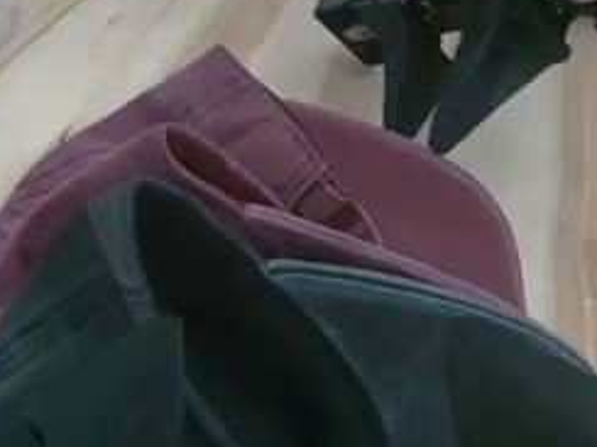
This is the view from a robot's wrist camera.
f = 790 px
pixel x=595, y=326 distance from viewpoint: 14in
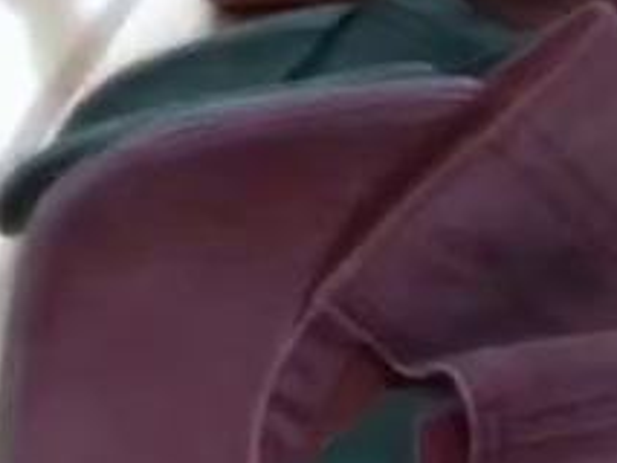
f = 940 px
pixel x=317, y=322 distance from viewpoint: 9in
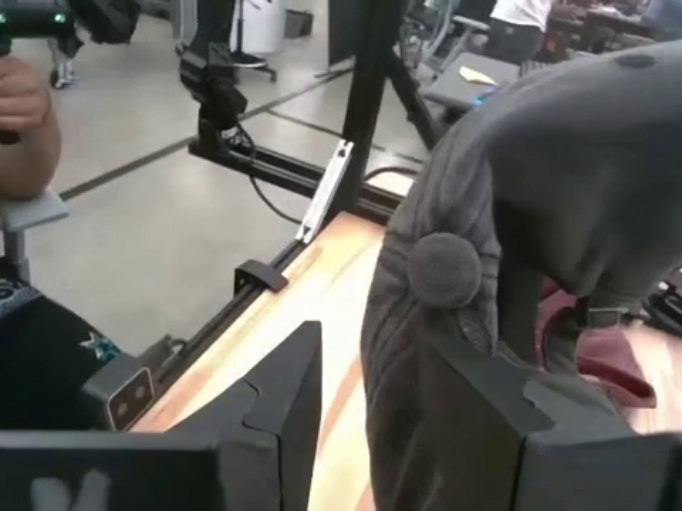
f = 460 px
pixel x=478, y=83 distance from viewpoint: 47in
